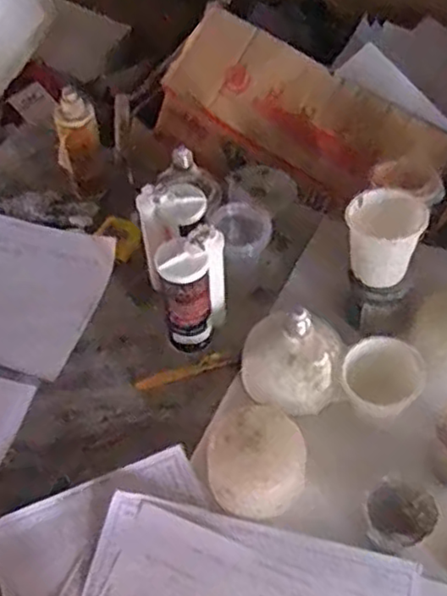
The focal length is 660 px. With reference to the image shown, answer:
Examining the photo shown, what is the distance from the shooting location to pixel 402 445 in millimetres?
672

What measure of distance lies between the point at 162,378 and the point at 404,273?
0.947ft

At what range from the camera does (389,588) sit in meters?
0.601

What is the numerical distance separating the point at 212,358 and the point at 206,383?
31mm

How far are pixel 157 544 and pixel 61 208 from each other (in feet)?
1.525

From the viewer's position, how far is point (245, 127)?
96.5 centimetres

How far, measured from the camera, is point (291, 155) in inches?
37.58

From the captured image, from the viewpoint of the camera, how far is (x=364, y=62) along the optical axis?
877 mm

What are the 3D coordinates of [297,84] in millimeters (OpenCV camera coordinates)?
(102, -298, 919)

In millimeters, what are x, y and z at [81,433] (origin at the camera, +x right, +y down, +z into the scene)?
(-156, 149, 712)

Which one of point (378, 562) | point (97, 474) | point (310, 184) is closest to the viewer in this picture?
point (378, 562)

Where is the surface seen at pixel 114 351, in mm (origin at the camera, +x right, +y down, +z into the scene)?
(-129, 63, 765)

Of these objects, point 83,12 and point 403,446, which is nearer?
point 403,446

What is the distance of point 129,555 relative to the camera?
62.4 cm

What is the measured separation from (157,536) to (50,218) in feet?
1.483

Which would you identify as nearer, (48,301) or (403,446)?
(403,446)

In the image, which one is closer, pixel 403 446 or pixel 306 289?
pixel 403 446

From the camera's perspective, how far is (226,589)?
597mm

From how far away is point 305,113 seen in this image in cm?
93.1

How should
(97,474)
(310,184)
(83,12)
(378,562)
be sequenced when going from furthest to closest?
(83,12)
(310,184)
(97,474)
(378,562)

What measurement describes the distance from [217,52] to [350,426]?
55.0 cm

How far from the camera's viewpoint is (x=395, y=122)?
0.881 metres

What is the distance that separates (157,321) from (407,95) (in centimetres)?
44.1
